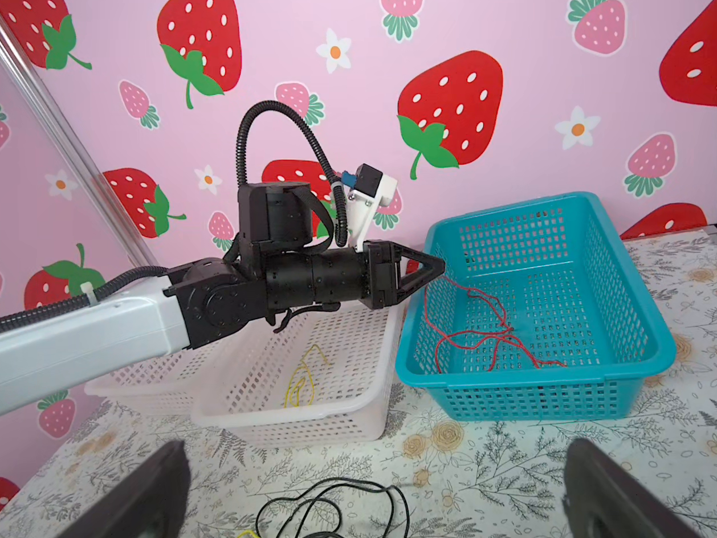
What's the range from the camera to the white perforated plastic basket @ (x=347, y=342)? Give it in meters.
~0.652 meters

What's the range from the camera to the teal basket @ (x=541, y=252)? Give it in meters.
~0.639 meters

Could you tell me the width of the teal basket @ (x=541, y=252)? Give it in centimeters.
~26.2 centimeters

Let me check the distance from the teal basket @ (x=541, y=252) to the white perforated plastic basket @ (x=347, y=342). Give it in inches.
~14.0 inches

